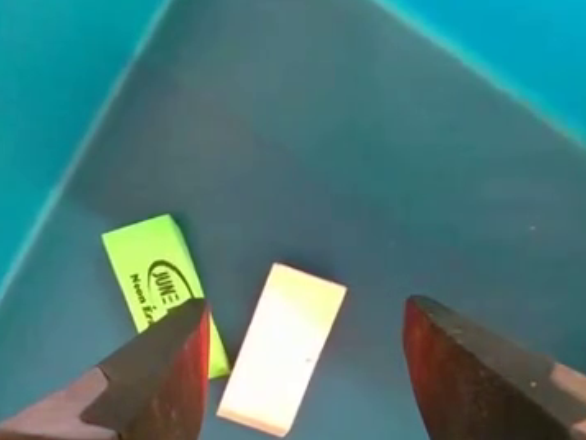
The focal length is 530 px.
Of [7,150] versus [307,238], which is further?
[307,238]

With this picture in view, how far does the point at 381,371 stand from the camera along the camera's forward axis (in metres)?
0.15

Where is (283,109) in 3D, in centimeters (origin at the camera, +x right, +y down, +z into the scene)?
(-0.3, -2.9, 14.1)

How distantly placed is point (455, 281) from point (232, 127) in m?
0.07

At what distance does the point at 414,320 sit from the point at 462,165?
58 millimetres

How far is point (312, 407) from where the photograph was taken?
157mm

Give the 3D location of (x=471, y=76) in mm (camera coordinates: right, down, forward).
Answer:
(46, -37, 140)

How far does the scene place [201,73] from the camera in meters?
0.14

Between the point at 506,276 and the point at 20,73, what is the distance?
0.13 m

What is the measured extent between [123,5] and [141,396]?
9.4 cm

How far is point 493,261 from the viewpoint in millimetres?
149

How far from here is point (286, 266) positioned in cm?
14.3

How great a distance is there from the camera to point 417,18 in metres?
0.14

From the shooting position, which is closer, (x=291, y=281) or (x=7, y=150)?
(x=7, y=150)

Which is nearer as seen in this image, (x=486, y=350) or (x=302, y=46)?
(x=486, y=350)

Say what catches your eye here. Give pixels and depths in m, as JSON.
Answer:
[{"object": "green eraser", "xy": [158, 288], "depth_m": 0.142}, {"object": "white eraser", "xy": [279, 347], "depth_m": 0.147}]

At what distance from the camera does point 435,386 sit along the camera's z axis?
0.09 metres

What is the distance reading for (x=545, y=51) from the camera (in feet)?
0.42
